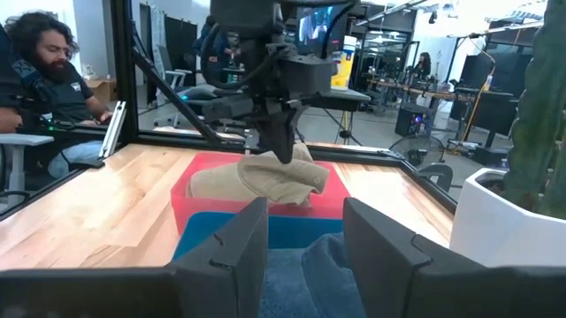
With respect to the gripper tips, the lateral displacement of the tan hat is 2 inches left.
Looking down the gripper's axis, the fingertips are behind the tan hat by 10 inches.
